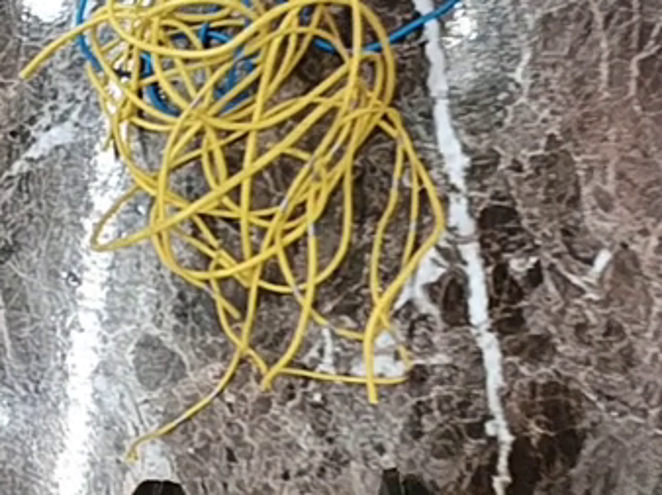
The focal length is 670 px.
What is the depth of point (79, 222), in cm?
20.4
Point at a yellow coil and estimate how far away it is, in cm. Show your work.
Position in the image: (263, 139)
Endpoints: (100, 221), (405, 135)
Apparent size = √((405 - 100)² + (221 - 135)²) = 317 px
Actual size ≈ 9.7 cm
Distance from the camera = focal length · actual size / apparent size = 670 · 9.7 / 317 = 20.5 cm
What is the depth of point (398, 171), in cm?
18.2
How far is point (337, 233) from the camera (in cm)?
19.5
